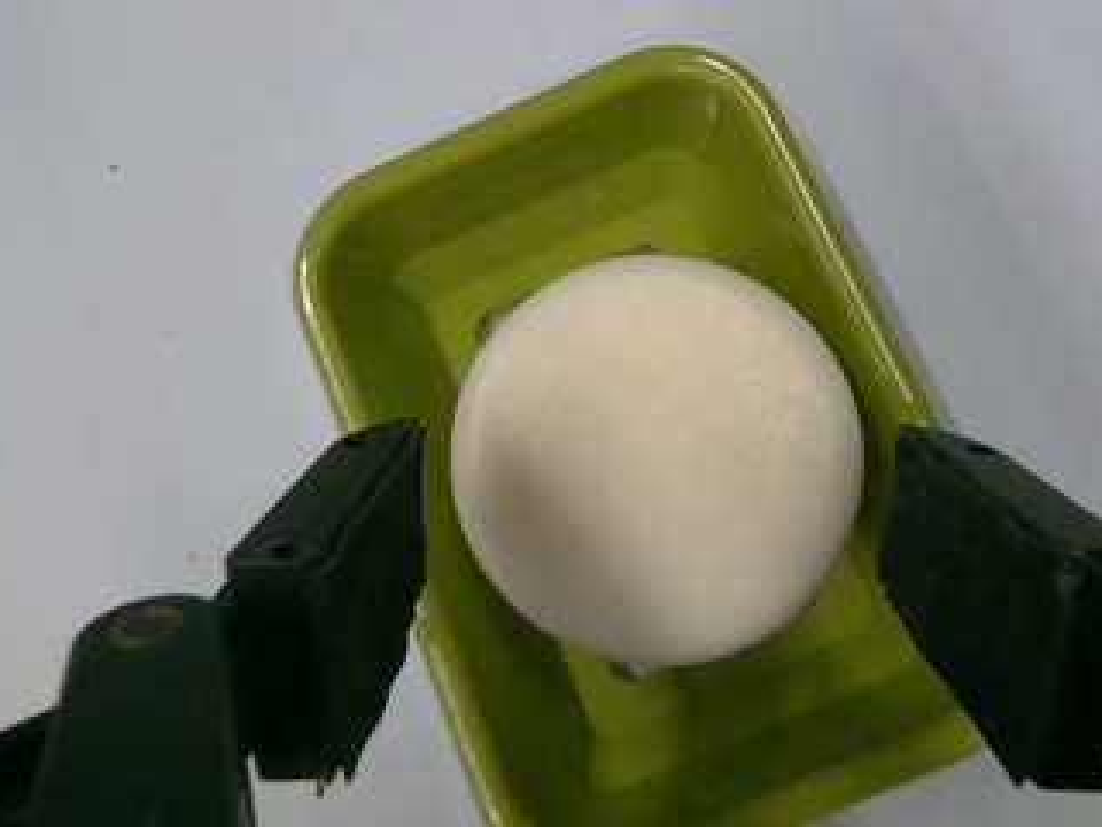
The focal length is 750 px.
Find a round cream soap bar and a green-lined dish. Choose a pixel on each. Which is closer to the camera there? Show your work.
Round cream soap bar: pixel (656, 439), depth ≈ 11.1 cm
Green-lined dish: pixel (645, 156), depth ≈ 14.7 cm
Compare the depths: 11.1 < 14.7
Closer to the camera: round cream soap bar
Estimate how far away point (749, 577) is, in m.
0.108
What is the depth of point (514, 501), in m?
0.112
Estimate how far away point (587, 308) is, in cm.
11.4
